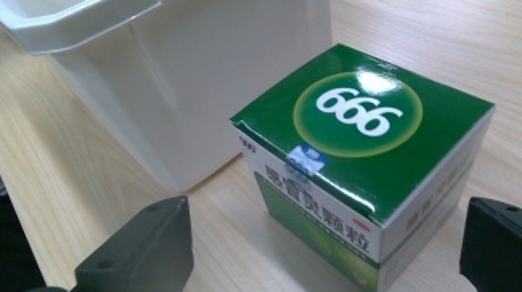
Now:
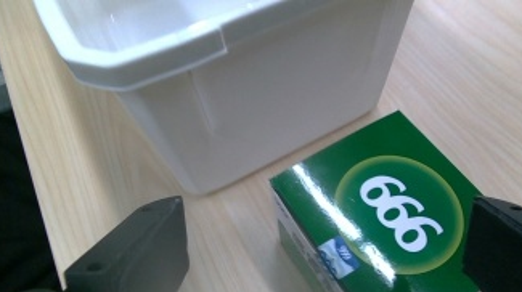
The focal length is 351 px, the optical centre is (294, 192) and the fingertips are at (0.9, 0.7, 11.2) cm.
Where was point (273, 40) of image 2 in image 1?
out of view
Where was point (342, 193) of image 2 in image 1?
[300, 110]
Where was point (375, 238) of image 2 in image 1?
[339, 134]
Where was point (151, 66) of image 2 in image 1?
[91, 20]
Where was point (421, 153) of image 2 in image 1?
[365, 65]
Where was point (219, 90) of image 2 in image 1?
[167, 54]
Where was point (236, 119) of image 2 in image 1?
[194, 91]
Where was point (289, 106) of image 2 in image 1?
[243, 78]
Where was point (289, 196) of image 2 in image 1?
[252, 126]
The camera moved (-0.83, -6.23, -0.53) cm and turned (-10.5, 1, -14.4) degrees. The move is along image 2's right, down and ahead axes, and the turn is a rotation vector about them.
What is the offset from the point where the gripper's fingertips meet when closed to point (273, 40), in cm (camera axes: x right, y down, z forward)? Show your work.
Same point in image 1: out of view, so can't triangulate
Depth ≈ 14.7 cm
Right of the camera = (x - centre x) · depth / focal length = (273 - 294) · 14.7 / 351 = -0.9 cm
Down from the camera = (y - centre y) · depth / focal length = (40 - 192) · 14.7 / 351 = -6.4 cm
Offset = (right, down, depth) - fingertips = (-0.9, -6.4, 14.7) - (0.9, 0.7, 11.2) = (-1.8, -7.1, 3.5) cm
Between the fingers? no
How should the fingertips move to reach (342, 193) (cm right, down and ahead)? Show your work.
Same point in image 1: (300, 110)
Lens distortion: small
Corrected for the turn = (300, 110) rotated by (10.5, -1, 14.4) degrees = (324, 43)
Shift in y = 43 - 193 = -150 px
Pixels from centre = 43 - 192 = -149 px
Depth = (focal length · move down - pixels from centre · move ahead) / shift = (351 · (-6.23) - (-149) · (-0.53)) / (-150) = (-2186.73 - 78.97) / (-150) = -2265.7 / (-150) = 15.1 cm
Right of the camera = (x - centre x) · depth / focal length = (342 - 294) · 15.1 / 351 = 2.1 cm
Down from the camera = (y - centre y) · depth / focal length = (193 - 192) · 15.1 / 351 = 0.0 cm
Offset = (right, down, depth) - fingertips = (2.1, 0.0, 15.1) - (0.9, 0.7, 11.2) = (1.2, -0.7, 3.9) cm
Between the fingers? no
